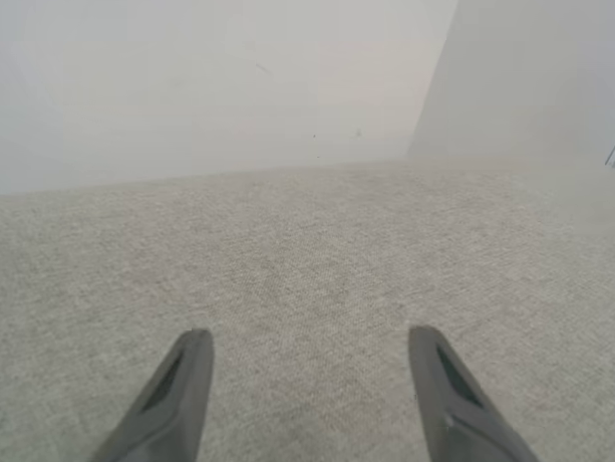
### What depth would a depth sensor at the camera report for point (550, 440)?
0.128 metres or so.

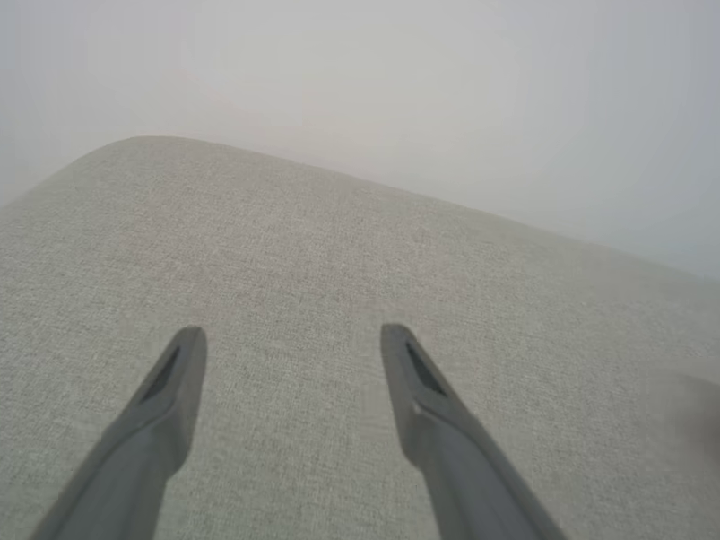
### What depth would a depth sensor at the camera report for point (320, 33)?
0.527 metres or so.

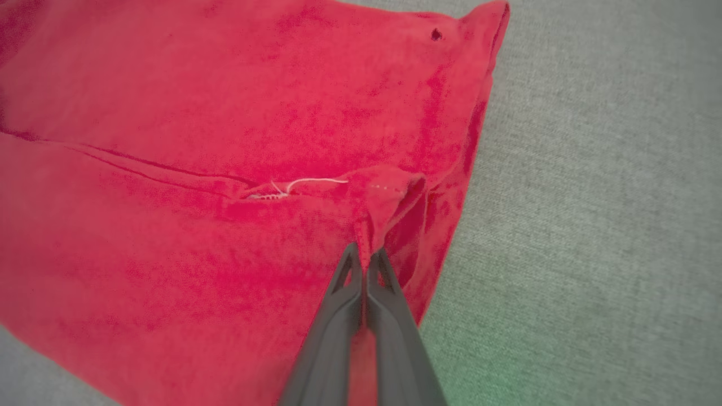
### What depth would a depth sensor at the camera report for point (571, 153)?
0.119 metres or so.

